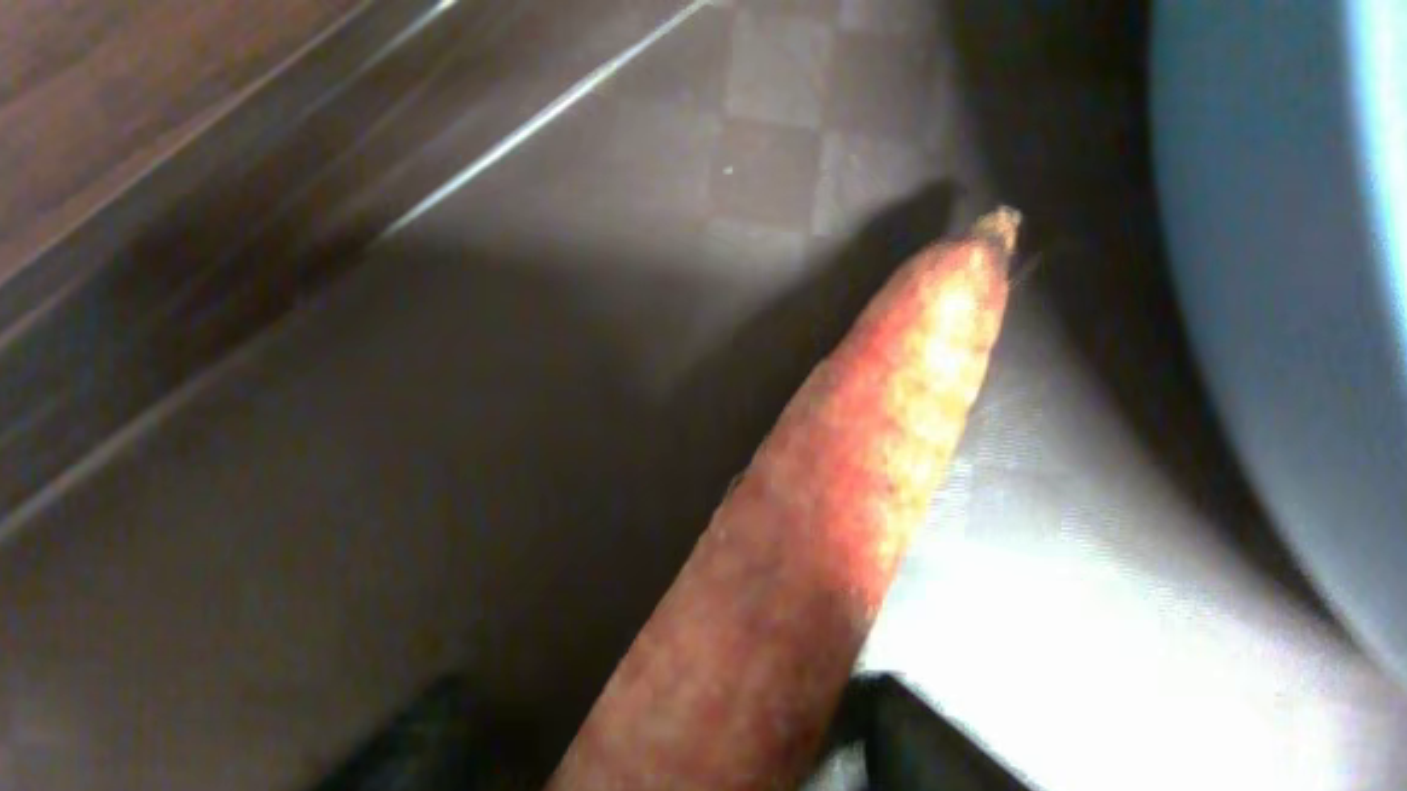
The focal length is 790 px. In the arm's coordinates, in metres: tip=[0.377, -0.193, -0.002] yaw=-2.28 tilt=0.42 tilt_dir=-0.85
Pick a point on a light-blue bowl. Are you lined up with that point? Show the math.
Light-blue bowl: at (1287, 81)
Where the gripper would land: (653, 714)
Error right in the image ≈ 0.042 m
Error up in the image ≈ 0.061 m
Image right, in the arm's axes = (cos(yaw), sin(yaw)) = (cos(-2.28), sin(-2.28)) = (-0.651, -0.759)
Image up, in the arm's axes = (-sin(yaw), cos(yaw)) = (0.759, -0.651)
Move = error right × image right + error up × image up = 0.042 × (-0.651, -0.759) + 0.061 × (0.759, -0.651) = (0.019, -0.072) m
Target = tip + move = (0.377, -0.193) + (0.019, -0.072) = (0.396, -0.265) m
Distance to move = √(0.019² + (-0.072)²) = 0.074 m
Lined up (within 0.02 m)? 0.074 ≥ 0.02, so no
